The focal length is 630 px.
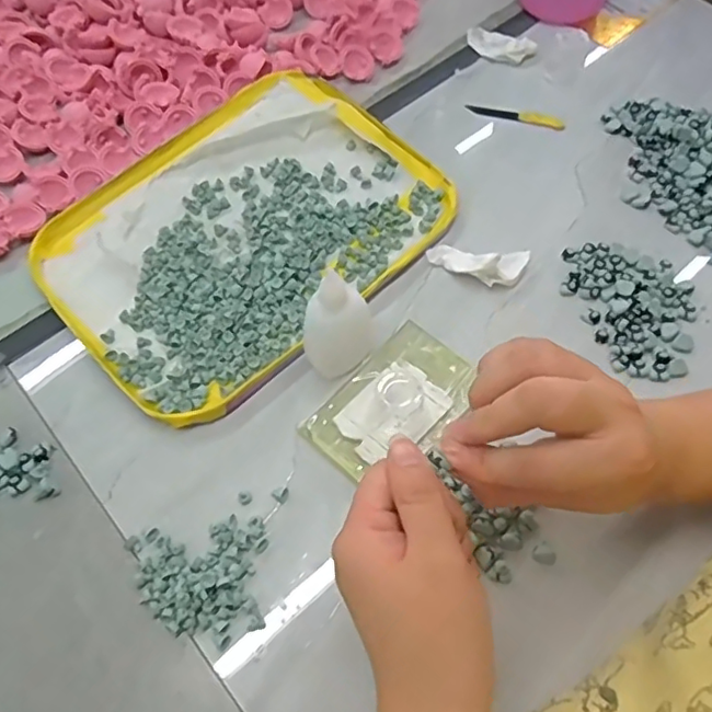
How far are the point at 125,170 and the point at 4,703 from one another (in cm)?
36.2

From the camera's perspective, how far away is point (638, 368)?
0.404m

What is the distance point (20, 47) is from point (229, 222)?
276 millimetres

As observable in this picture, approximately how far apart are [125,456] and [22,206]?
22.1 cm

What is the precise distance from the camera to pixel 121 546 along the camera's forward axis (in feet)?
1.194

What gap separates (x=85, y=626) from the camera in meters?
0.341

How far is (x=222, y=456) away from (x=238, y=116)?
0.279 meters

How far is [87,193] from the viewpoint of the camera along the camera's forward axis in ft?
1.572

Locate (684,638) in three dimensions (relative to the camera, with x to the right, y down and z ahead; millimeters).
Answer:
(135, 116, 258)

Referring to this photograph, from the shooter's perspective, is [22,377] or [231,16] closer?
[22,377]

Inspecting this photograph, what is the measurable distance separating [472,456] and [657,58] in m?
0.472

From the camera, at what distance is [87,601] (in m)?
0.348

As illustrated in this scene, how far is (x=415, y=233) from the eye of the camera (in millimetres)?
462

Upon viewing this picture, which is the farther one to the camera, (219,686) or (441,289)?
(441,289)

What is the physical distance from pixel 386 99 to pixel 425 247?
17.7 cm

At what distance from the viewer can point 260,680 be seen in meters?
0.329

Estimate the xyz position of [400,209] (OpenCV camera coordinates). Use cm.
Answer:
(3.3, -10.9, 46.8)

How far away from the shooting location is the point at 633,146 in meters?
0.497

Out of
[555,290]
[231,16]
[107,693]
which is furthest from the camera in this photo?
[231,16]

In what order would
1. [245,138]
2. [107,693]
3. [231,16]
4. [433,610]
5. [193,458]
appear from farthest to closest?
[231,16]
[245,138]
[193,458]
[107,693]
[433,610]

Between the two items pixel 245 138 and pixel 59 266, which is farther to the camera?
pixel 245 138

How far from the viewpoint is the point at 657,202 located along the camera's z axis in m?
0.471

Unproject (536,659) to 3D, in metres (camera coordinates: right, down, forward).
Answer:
(0.094, 0.159, 0.327)
